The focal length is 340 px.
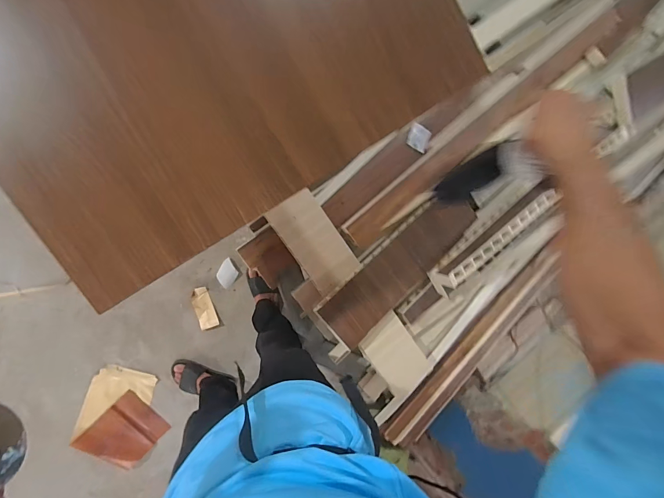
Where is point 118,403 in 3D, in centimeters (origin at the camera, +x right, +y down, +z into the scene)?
(-78.1, 56.3, 117.0)

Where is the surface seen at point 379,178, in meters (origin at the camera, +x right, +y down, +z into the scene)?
(0.144, -0.218, 1.063)

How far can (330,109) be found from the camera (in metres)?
0.516

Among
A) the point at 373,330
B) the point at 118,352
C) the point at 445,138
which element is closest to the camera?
the point at 373,330

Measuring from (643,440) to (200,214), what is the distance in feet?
1.590

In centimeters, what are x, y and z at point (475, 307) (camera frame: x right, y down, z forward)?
(48.3, 20.0, 117.8)

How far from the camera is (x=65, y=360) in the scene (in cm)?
111.8

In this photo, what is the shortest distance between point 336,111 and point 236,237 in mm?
854

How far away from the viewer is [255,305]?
129.7cm

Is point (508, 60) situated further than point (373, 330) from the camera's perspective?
Yes

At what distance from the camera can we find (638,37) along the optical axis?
119.6 centimetres

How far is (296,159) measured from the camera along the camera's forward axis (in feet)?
1.640

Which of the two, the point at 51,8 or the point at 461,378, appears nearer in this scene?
the point at 51,8

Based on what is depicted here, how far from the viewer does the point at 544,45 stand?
119.3 cm

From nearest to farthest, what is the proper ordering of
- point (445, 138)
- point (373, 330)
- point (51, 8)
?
point (51, 8), point (373, 330), point (445, 138)

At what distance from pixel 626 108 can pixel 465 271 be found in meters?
0.801

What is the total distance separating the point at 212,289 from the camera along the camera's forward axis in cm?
127.4

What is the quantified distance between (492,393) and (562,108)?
1543mm

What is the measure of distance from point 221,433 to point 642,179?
1788mm

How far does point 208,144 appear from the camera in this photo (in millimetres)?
468

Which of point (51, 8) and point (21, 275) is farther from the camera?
point (21, 275)

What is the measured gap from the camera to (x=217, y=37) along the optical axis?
0.457 meters

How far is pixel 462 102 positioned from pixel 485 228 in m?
0.446
